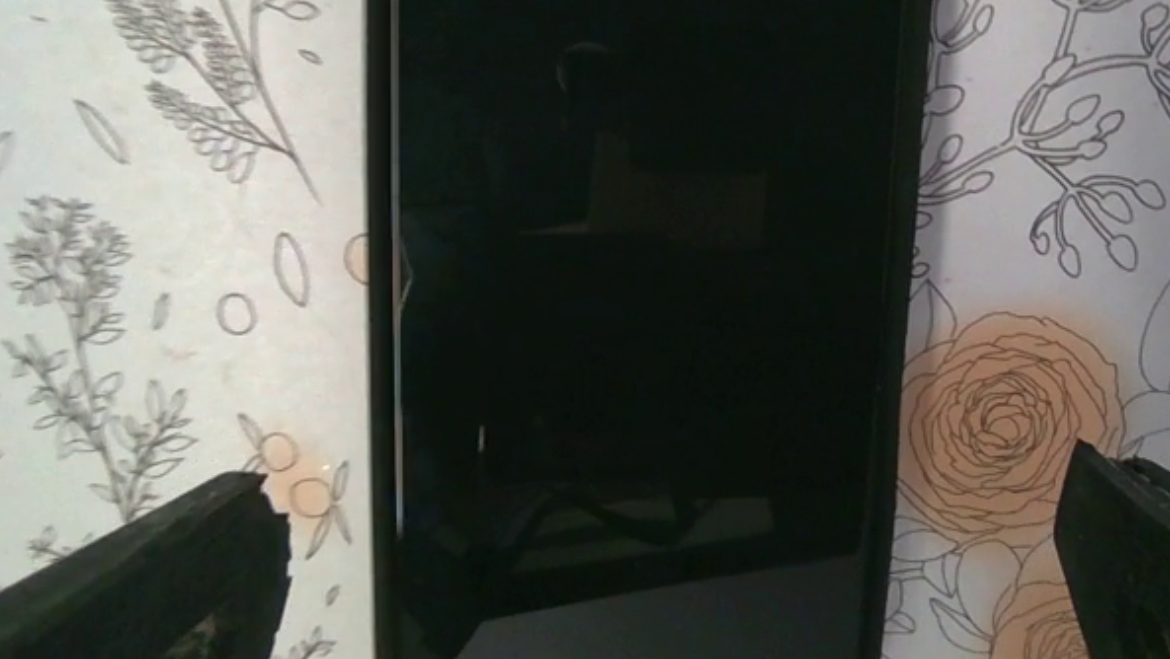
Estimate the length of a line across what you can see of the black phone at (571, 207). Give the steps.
Physical span ~ 7.7 cm
Endpoints: (369, 207), (914, 207)
Apparent span = 914 - 369 = 545 px
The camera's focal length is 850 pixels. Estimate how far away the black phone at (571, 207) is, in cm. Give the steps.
Distance = focal length * physical span / apparent span = 850 * 7.7 / 545 = 12.0 cm
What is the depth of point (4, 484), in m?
0.132
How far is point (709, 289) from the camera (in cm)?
12.2
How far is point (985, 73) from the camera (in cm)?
12.7
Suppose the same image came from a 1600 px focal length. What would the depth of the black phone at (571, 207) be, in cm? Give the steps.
Distance = focal length * physical span / apparent span = 1600 * 7.7 / 545 = 22.6 cm
